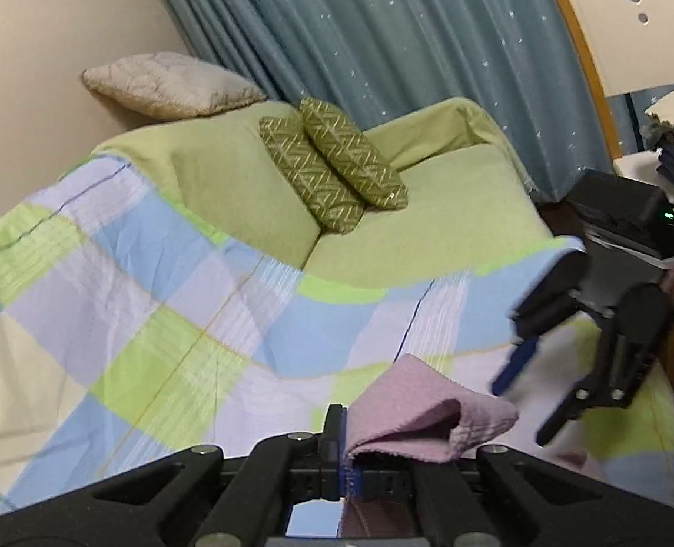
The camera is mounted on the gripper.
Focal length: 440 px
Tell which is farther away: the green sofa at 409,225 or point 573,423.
The green sofa at 409,225
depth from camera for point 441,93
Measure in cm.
About 154.1 cm
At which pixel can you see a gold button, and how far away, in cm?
I don't see a gold button.
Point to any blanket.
125,342
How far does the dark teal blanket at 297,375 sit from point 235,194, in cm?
No dark teal blanket in view, so I can't say.
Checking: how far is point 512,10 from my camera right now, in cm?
About 130.8 cm
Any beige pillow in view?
Yep
